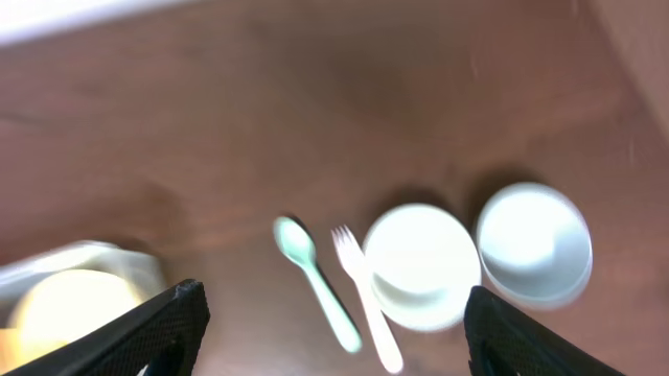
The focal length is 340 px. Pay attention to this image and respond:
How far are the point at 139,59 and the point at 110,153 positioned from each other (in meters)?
0.130

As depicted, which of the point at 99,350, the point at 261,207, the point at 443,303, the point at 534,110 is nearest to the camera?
the point at 99,350

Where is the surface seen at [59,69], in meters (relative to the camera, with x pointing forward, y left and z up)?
(0.436, 0.354, 0.152)

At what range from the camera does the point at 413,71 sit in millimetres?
441

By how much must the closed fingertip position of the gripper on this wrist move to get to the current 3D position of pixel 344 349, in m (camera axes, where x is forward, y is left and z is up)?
(0.279, -0.015, -0.145)

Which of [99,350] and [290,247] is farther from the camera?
[290,247]

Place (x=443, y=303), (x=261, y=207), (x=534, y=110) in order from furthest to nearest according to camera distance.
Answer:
(x=534, y=110) → (x=261, y=207) → (x=443, y=303)

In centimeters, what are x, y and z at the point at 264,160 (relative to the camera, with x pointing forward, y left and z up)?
(41.6, 8.1, 3.2)

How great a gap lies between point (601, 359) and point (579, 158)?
233mm

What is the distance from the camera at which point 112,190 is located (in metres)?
0.407

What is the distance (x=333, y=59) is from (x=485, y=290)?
0.407 m

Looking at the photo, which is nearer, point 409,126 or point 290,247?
point 290,247

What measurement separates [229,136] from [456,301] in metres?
0.326

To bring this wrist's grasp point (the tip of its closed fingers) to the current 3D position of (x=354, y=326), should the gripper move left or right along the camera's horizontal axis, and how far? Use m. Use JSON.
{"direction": "right", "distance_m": 0.026}

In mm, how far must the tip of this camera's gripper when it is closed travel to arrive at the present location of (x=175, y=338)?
40

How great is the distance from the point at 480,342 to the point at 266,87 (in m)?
0.406

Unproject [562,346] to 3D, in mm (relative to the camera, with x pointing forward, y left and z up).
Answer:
(62, -43, -29)

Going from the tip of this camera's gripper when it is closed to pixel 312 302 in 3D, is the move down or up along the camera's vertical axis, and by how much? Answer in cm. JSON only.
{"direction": "down", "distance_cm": 9.6}

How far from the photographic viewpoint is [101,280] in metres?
0.323

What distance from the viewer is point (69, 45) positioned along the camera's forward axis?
44.2 cm

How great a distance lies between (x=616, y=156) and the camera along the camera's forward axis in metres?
0.419

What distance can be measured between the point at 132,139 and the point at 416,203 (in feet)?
1.177

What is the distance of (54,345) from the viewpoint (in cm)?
32.3

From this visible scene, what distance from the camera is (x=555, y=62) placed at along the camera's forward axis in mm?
444

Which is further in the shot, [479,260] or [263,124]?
[263,124]

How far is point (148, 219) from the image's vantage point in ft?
1.315

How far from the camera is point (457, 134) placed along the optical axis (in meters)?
0.424
